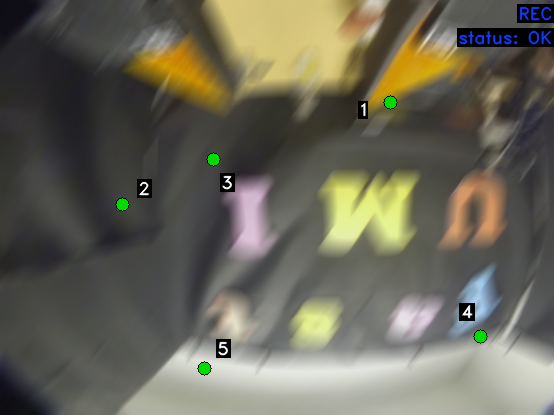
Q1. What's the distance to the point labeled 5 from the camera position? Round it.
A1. It's about 159 cm away.

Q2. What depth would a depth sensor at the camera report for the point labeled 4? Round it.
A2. Approximately 76 cm.

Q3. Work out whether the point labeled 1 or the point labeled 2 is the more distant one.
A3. The point labeled 2 is the farther one.

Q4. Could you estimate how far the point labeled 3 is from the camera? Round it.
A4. 91 cm from the camera.

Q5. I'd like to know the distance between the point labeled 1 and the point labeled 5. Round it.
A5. About 236 cm.

